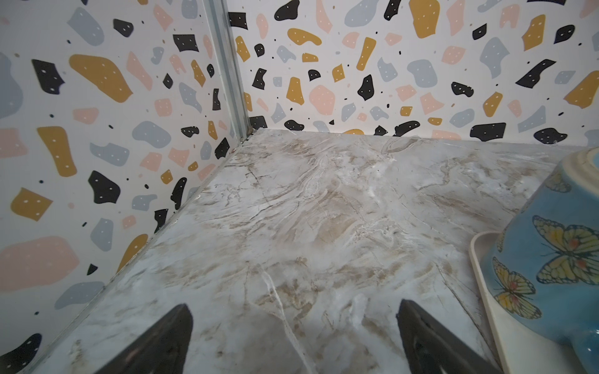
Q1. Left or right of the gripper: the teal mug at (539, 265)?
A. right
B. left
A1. A

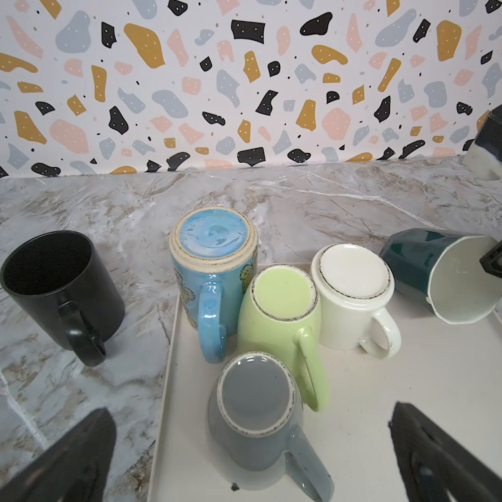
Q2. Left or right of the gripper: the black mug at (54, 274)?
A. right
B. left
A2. B

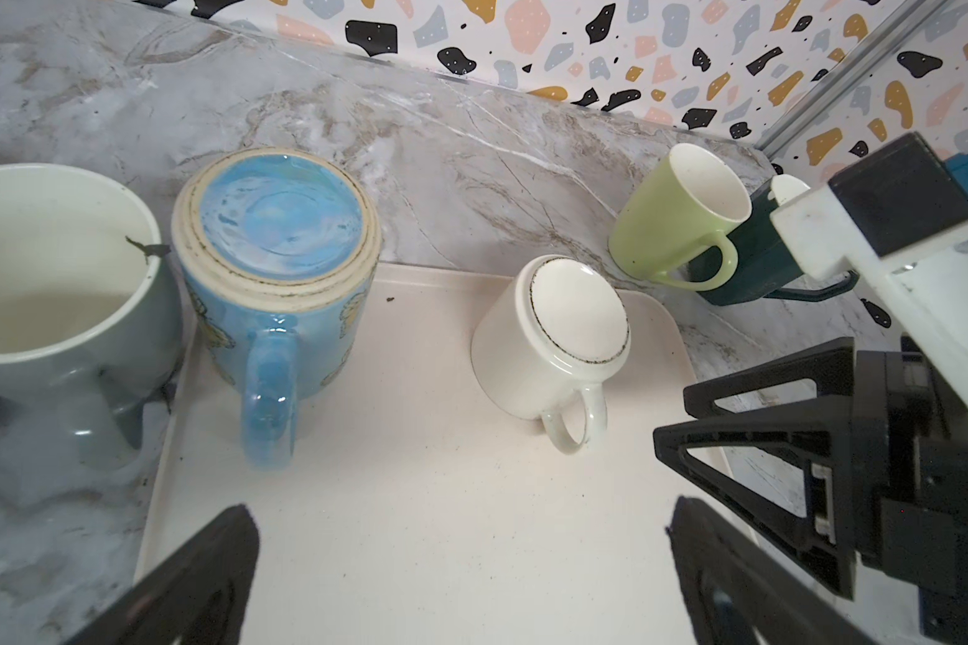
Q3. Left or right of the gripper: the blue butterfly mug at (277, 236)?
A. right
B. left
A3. B

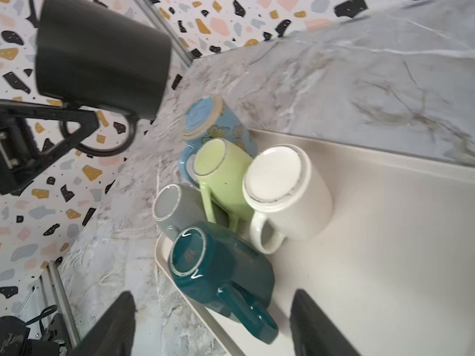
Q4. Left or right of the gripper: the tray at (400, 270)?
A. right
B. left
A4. A

